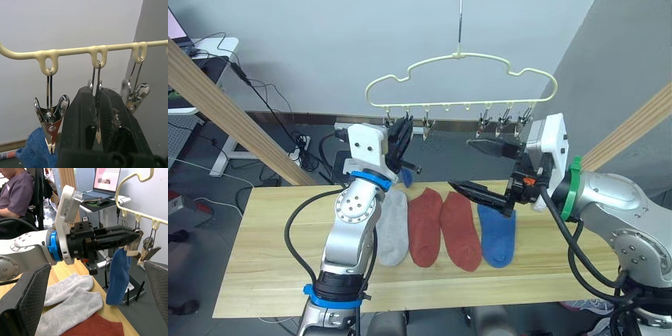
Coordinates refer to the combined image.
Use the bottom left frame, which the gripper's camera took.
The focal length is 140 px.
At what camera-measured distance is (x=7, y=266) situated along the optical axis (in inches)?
8.37

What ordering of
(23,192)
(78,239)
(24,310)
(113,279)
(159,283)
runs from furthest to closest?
(23,192)
(113,279)
(78,239)
(159,283)
(24,310)

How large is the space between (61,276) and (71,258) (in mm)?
265

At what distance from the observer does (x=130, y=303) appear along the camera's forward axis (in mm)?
1045

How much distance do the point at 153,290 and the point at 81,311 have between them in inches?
11.63

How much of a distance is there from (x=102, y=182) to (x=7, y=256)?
1.38 m

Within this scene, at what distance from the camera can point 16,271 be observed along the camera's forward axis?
0.732 ft

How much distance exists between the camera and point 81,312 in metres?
0.35

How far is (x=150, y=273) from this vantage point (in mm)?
98

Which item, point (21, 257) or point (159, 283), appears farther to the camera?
point (21, 257)

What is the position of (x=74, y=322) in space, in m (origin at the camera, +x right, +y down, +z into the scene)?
(-0.024, 0.173, 0.333)

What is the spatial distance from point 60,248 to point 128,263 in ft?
0.56

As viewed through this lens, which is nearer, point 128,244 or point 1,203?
point 128,244

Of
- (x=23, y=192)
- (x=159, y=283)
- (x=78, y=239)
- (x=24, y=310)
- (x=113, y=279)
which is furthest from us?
(x=23, y=192)

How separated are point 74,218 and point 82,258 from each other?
65mm

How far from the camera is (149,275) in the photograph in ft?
0.32

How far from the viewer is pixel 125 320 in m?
0.34

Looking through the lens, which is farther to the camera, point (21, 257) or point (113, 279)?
point (113, 279)

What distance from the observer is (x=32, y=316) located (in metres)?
0.07

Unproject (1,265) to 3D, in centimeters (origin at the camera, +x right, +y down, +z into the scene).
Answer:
(-12.6, 2.1, 21.0)

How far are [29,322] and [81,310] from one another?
311 millimetres

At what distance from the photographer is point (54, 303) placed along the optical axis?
0.38 m

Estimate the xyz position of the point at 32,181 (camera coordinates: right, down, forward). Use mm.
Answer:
(-412, -570, 1086)
